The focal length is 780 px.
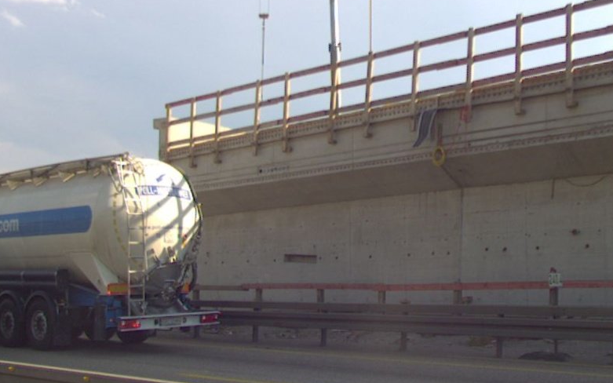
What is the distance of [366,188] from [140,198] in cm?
696

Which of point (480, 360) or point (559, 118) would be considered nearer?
point (480, 360)

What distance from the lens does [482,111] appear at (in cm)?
1695

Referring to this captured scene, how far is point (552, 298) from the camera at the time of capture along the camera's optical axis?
15.0m

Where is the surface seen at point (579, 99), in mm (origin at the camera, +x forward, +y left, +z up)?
(15517, -5349, 1741)

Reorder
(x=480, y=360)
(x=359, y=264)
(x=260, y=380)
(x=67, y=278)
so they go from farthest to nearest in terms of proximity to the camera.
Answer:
(x=359, y=264) → (x=67, y=278) → (x=480, y=360) → (x=260, y=380)

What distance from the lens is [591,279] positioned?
16.2 metres

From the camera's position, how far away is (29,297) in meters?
16.4

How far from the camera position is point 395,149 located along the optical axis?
1840 centimetres

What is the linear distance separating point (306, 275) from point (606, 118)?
9251 mm

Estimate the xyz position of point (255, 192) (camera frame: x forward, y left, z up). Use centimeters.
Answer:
(2174, 140, -5)

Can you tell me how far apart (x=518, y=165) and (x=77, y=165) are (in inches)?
358

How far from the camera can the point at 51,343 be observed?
15.3m

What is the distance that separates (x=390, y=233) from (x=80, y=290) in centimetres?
782

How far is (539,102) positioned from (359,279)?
6590 mm

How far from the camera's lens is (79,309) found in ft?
50.8

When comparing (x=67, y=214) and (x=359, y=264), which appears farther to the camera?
(x=359, y=264)

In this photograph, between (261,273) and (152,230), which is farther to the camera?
(261,273)

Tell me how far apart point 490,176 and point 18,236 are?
33.5ft

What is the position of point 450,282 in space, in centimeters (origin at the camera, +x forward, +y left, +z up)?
(1838, -340, -210)

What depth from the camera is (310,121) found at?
20.1 meters

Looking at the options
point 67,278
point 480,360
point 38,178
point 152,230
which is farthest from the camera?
point 38,178

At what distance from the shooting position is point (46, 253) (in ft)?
51.7
